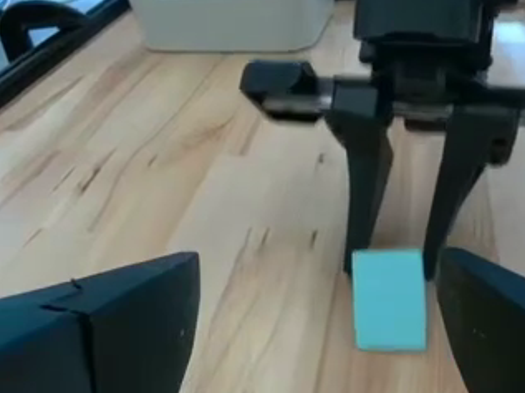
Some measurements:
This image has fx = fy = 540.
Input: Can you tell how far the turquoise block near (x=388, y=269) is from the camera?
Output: about 0.237 meters
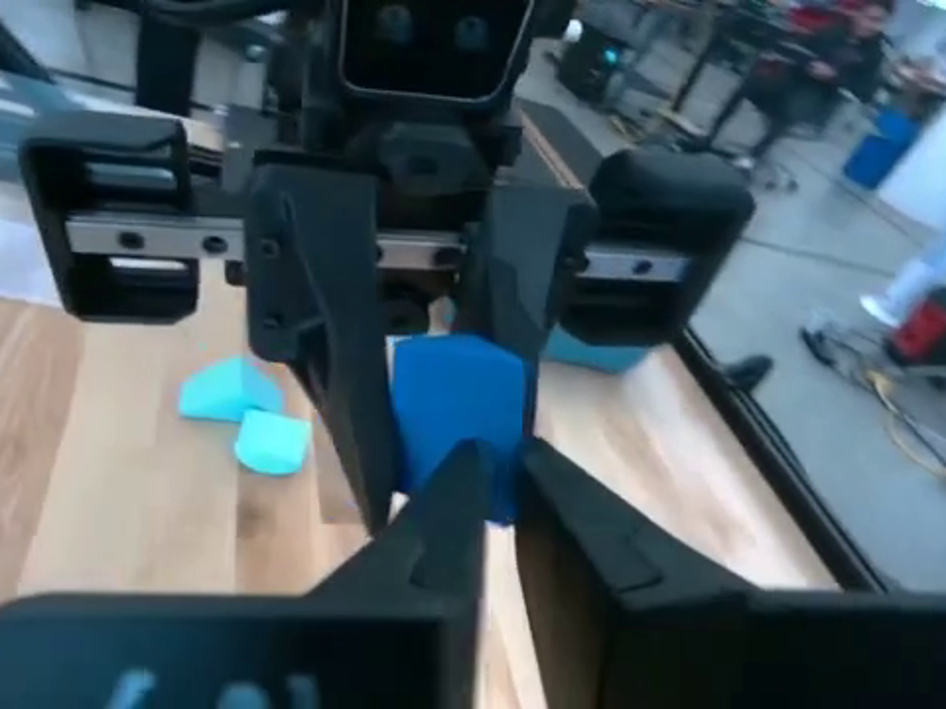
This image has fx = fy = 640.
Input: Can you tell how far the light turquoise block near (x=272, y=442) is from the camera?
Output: about 0.346 meters
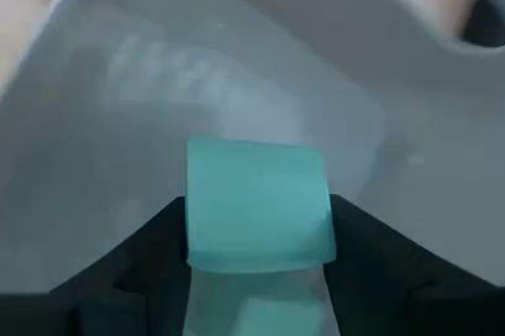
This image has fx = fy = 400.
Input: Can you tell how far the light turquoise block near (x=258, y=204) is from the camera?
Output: about 0.088 meters
